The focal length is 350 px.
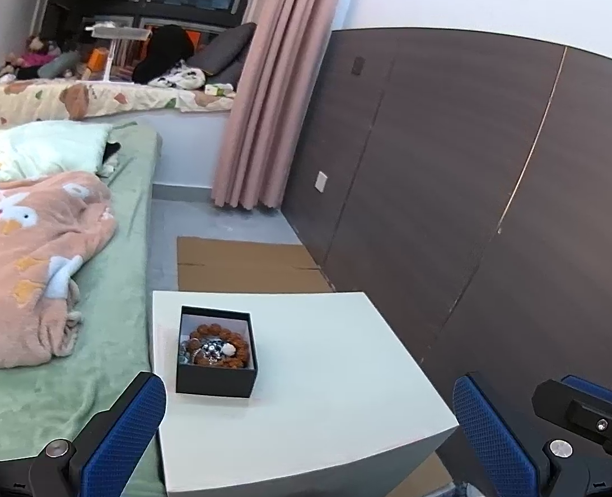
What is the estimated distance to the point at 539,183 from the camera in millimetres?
693

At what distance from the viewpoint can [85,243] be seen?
0.580 m

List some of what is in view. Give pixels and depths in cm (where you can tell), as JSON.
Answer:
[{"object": "brown bead bracelet", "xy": [218, 350]}, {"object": "white tabletop", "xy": [333, 388], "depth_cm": 49.0}]

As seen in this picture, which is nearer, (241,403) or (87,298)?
(241,403)

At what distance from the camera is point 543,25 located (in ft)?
2.140

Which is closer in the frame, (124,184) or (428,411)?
(428,411)

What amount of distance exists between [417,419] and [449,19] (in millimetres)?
1279

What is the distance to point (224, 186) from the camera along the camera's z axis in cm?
185.5

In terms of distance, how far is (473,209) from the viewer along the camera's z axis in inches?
34.83

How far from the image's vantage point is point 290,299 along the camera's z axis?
2.177 ft

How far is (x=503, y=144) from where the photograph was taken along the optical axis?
791mm

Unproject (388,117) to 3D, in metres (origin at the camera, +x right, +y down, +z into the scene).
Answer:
(0.321, -0.517, 1.256)

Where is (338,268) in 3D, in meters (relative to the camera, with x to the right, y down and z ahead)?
(0.144, 0.090, 1.525)

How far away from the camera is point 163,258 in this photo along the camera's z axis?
1.418 meters

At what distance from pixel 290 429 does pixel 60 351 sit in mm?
337

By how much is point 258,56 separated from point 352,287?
3.993 ft

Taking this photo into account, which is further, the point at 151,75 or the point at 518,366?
the point at 151,75

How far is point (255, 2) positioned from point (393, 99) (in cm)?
174.1
